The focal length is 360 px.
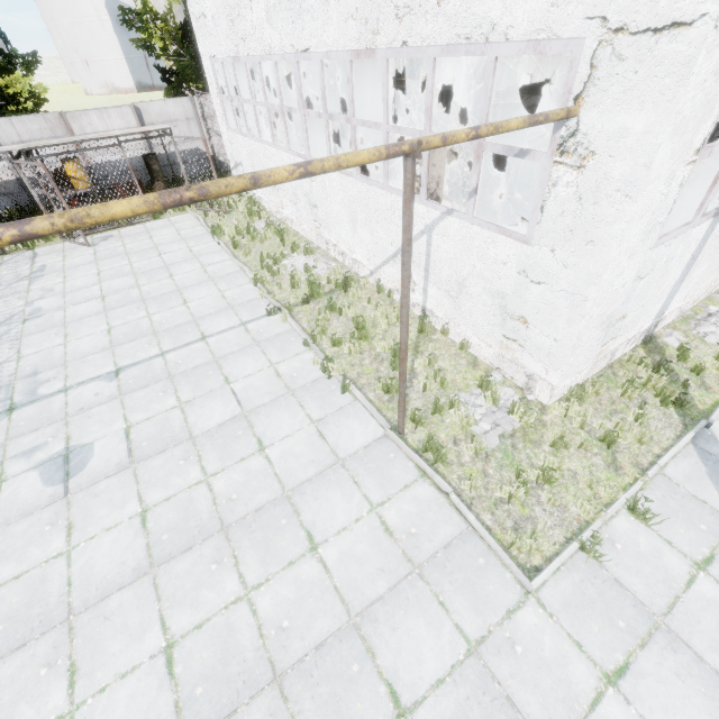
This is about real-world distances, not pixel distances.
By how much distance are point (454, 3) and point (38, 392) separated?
10.5 m

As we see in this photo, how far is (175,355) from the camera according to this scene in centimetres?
849

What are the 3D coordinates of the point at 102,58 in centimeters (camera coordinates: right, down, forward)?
(-5226, -6118, 7319)

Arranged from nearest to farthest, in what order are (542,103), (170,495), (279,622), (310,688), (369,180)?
(310,688), (279,622), (170,495), (369,180), (542,103)

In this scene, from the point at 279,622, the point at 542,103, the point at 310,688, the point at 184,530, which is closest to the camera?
the point at 310,688

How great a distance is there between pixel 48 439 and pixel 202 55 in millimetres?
16432

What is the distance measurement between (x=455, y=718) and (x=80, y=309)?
12315 millimetres

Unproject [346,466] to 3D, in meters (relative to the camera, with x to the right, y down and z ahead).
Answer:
(-0.22, 1.79, 6.00)

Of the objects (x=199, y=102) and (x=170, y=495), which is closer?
(x=170, y=495)

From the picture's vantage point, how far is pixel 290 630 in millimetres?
4352

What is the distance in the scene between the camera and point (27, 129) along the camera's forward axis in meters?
16.1

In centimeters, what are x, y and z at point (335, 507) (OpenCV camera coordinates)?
(-37, 226, 549)

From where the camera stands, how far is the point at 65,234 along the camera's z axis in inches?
547

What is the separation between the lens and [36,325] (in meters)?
9.84

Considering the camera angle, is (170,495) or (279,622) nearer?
(279,622)

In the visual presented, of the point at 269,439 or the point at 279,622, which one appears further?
the point at 269,439

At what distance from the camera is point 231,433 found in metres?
6.67

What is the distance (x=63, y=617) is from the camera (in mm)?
4594

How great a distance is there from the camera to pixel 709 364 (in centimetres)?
730

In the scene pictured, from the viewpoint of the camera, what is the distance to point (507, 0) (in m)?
4.62

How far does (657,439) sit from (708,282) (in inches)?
196

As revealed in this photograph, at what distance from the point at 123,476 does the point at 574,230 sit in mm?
8064

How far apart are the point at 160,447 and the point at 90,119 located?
1877cm
